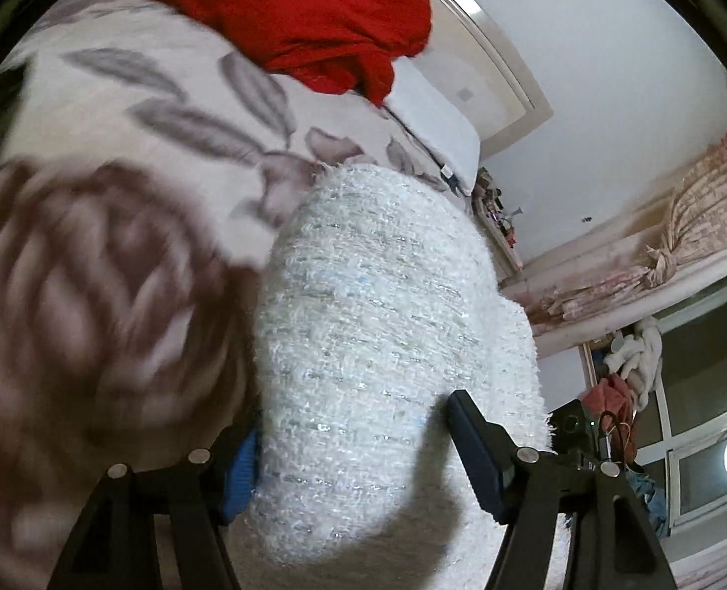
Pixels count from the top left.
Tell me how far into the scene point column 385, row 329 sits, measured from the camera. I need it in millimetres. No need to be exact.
Around 111 millimetres.
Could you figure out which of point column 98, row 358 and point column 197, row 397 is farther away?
Point column 197, row 397.
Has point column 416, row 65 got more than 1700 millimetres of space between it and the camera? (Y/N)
N.
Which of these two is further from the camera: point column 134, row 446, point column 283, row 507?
Point column 134, row 446.
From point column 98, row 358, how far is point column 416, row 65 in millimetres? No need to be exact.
Around 1320 millimetres.
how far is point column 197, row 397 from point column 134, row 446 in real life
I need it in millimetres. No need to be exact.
Around 68 millimetres.
